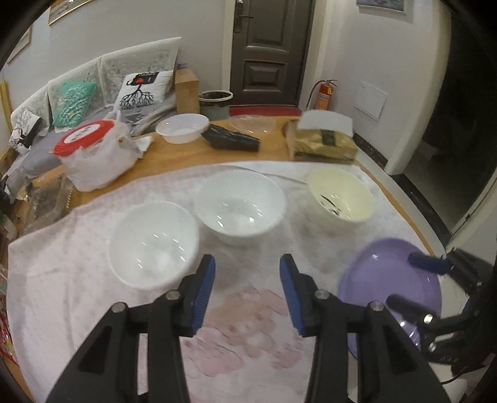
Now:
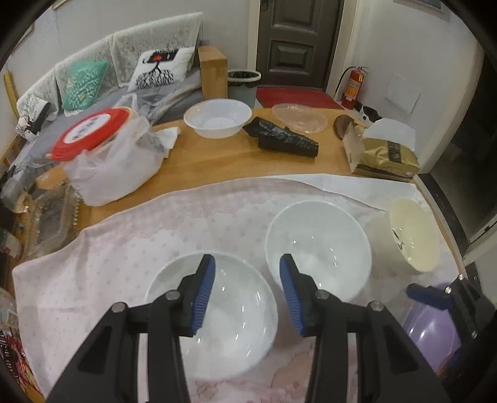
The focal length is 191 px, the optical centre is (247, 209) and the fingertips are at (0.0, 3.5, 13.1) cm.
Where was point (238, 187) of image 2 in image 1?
[191, 174]
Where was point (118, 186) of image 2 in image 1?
[103, 175]
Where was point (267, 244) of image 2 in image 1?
[201, 205]
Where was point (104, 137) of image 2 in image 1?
[95, 139]
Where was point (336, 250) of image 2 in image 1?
[262, 210]
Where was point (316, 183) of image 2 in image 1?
[254, 167]
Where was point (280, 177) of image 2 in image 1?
[223, 164]
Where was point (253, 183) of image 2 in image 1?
[203, 171]
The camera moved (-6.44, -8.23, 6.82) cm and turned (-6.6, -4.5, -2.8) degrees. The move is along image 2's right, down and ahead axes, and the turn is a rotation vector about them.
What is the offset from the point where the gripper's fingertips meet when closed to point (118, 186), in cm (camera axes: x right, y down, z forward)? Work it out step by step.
Match in image 1: (103, 175)
Lens distortion: too large to triangulate
Depth by eye ≈ 23.2 cm
Right of the camera ≈ -19.0 cm
Down from the camera ≈ -3.4 cm
Offset = (right, down, depth) - fingertips = (-19.0, -3.4, 23.2) - (0.0, 3.5, 13.1) = (-19.0, -6.9, 10.1) cm
Between the fingers? no
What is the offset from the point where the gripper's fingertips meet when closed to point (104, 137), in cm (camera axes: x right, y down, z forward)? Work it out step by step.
Match in image 1: (95, 139)
Lens distortion: too large to triangulate
Depth by eye ≈ 21.0 cm
Right of the camera ≈ -21.4 cm
Down from the camera ≈ -10.8 cm
Offset = (right, down, depth) - fingertips = (-21.4, -10.8, 21.0) - (0.0, 3.5, 13.1) = (-21.4, -14.3, 7.9) cm
Between the fingers? no
